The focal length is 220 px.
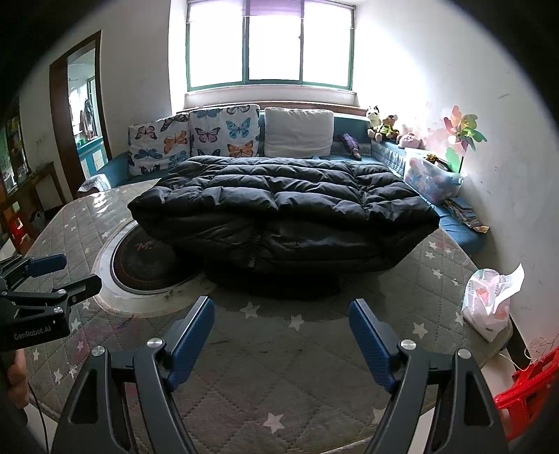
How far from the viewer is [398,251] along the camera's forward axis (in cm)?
18.1

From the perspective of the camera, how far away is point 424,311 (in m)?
0.203

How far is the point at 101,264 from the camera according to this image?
0.255m

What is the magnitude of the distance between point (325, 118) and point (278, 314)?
186.3 centimetres

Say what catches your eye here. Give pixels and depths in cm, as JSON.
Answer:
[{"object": "desk", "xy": [314, 349], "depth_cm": 18.1}, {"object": "black padded jacket", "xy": [283, 209], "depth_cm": 20.3}]

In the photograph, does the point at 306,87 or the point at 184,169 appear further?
the point at 306,87

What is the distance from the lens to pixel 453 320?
0.186 meters

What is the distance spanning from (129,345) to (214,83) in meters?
2.725

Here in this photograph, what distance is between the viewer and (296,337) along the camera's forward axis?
19.2 centimetres

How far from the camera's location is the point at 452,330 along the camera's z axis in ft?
0.579

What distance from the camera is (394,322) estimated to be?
195 mm

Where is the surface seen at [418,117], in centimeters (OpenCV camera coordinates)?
(115.9, -108.4, 135.1)

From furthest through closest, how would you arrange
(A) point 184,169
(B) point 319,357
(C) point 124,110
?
(C) point 124,110 → (A) point 184,169 → (B) point 319,357

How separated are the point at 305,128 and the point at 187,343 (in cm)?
185.1

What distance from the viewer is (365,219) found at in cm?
18.9

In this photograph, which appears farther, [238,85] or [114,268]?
[238,85]

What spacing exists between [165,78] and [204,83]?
32.56 inches

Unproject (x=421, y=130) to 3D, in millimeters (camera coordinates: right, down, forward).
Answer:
(1168, -951, 1361)
